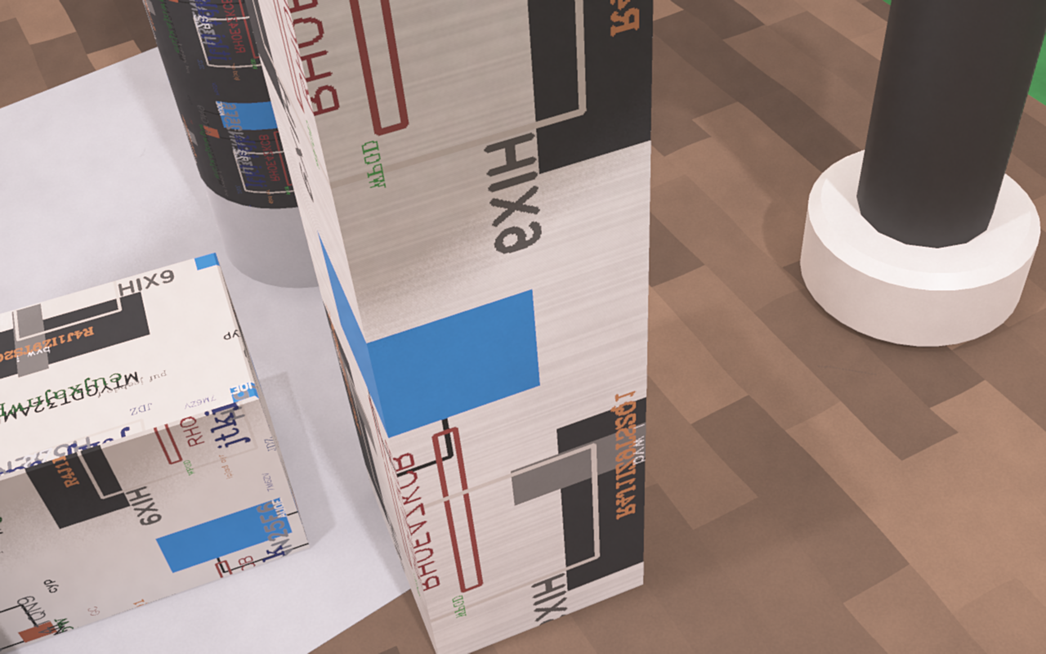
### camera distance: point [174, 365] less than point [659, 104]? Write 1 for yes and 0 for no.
1

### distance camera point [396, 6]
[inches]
7.7

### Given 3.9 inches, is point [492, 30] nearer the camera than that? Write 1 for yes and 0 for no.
0

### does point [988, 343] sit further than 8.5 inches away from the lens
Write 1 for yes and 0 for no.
1

